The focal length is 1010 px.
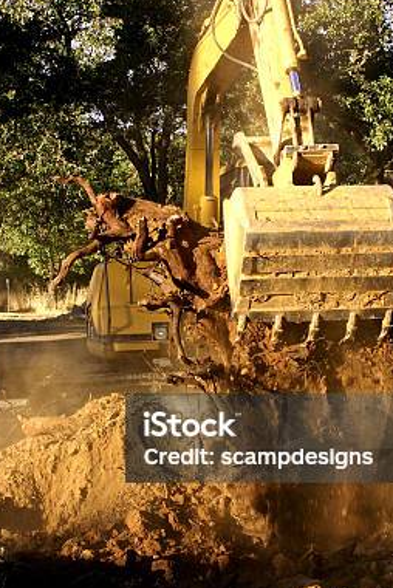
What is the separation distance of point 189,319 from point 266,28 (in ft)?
8.00

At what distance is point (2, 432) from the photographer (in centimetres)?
1070

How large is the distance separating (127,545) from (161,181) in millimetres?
15431

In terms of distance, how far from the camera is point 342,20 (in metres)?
16.4

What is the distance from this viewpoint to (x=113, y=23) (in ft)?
59.8

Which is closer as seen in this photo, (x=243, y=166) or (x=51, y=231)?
(x=243, y=166)

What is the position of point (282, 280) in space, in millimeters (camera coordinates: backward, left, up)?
(-6378, -543, 83)

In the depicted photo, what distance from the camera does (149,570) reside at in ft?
20.8

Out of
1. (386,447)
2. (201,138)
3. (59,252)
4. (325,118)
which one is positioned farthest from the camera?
(59,252)

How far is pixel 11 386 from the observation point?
1137 cm

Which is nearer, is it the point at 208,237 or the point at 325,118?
the point at 208,237

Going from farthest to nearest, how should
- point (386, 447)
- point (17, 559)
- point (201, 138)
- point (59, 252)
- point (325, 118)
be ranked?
point (59, 252)
point (325, 118)
point (201, 138)
point (386, 447)
point (17, 559)

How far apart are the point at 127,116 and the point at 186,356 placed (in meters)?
12.9

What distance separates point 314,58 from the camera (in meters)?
17.2

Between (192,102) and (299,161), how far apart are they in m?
3.53

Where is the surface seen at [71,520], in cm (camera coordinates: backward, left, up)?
(-770, 95, -172)

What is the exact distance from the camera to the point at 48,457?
27.1ft

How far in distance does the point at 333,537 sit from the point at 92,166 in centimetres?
1279

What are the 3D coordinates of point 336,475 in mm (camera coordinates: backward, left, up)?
(-7255, -1005, -1304)

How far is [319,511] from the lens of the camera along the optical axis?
7271mm

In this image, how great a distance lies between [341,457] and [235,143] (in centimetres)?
260

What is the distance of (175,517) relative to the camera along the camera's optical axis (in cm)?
728
